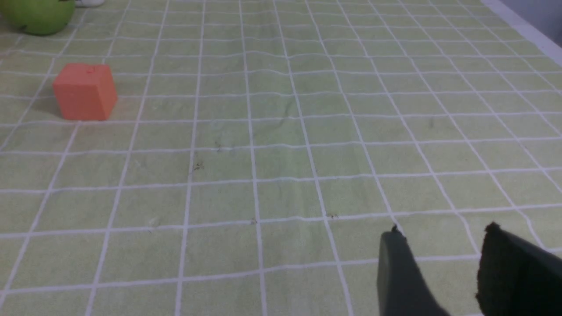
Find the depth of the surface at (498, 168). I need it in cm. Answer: Close to 32.6cm.
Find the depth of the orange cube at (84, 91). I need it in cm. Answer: Close to 33.2cm.
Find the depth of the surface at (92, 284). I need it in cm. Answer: Close to 23.4cm.
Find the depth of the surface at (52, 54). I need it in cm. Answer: Close to 44.0cm.
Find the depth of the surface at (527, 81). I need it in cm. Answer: Close to 43.7cm.
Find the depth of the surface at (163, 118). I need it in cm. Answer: Close to 36.2cm.
